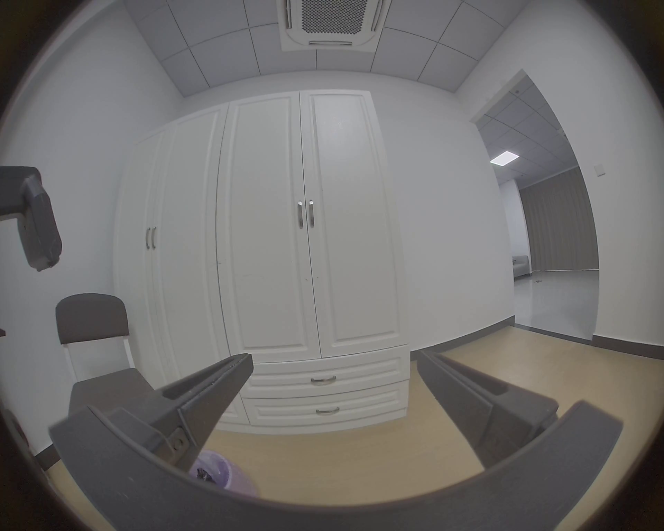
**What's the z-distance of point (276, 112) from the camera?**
About 71.5 cm.

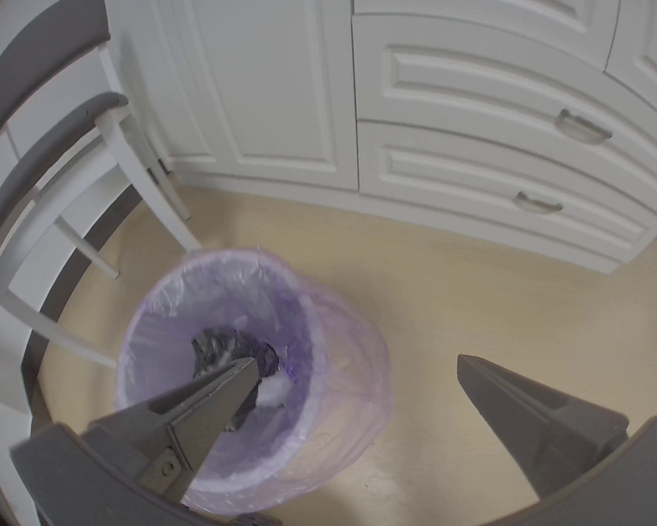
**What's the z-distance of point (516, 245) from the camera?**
About 43.5 cm.

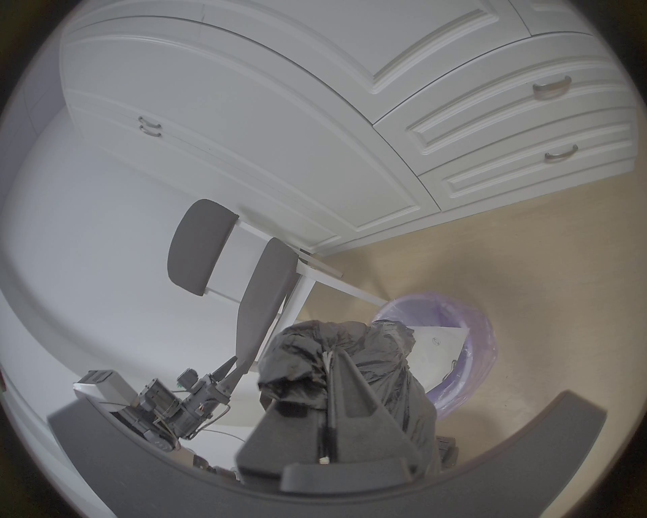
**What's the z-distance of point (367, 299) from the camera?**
About 55.1 cm.

